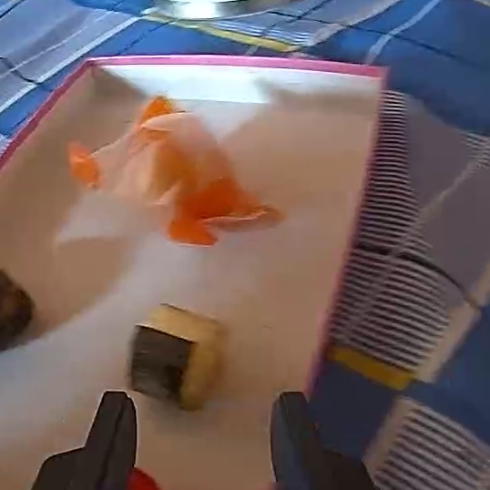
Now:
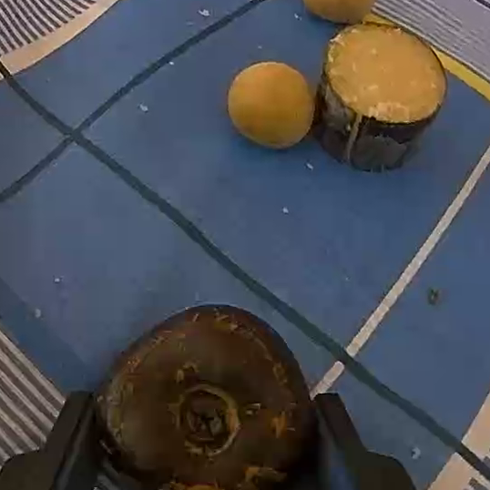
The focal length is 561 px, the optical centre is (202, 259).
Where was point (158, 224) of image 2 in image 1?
out of view
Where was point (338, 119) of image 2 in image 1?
out of view
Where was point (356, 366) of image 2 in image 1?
out of view
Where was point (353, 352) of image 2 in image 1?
out of view
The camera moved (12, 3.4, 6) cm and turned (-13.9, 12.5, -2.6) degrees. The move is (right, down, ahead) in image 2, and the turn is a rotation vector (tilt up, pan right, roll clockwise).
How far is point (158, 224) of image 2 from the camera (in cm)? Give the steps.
In image 1: out of view, so can't triangulate
Estimated depth ≈ 14.3 cm
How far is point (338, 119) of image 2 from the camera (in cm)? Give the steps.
In image 1: out of view, so can't triangulate
Estimated depth ≈ 14.0 cm
